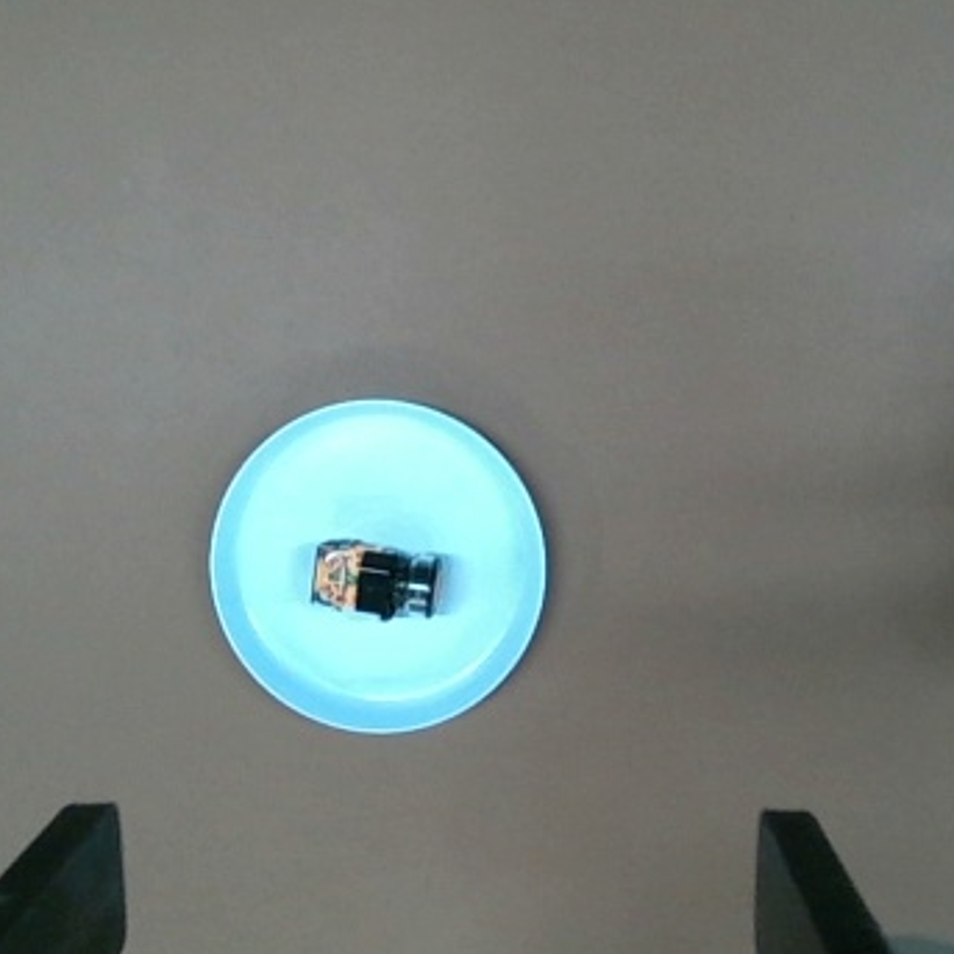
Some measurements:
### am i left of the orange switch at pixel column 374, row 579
No

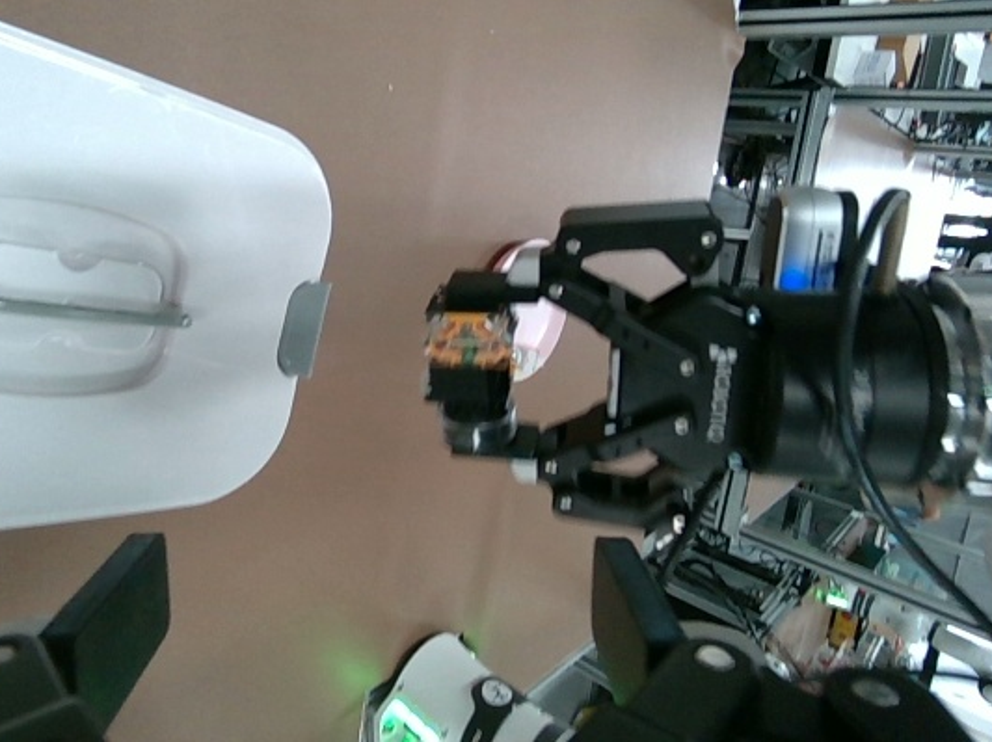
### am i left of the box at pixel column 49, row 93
No

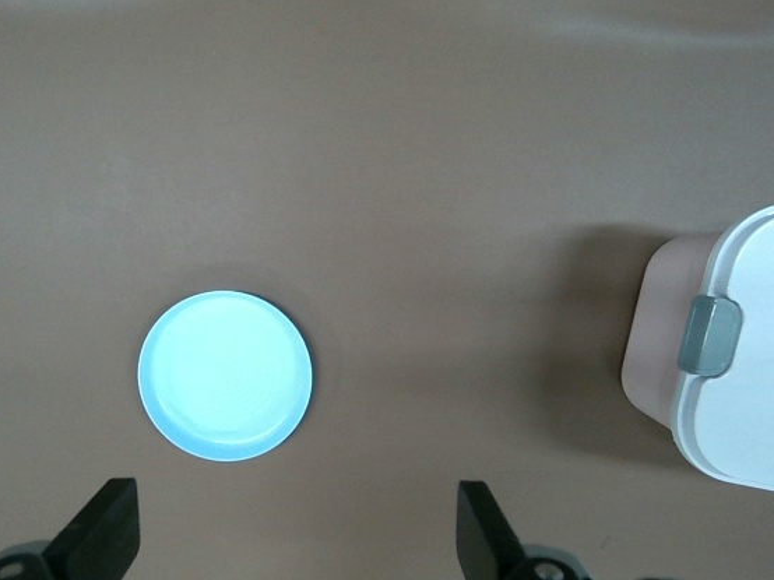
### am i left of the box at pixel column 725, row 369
Yes

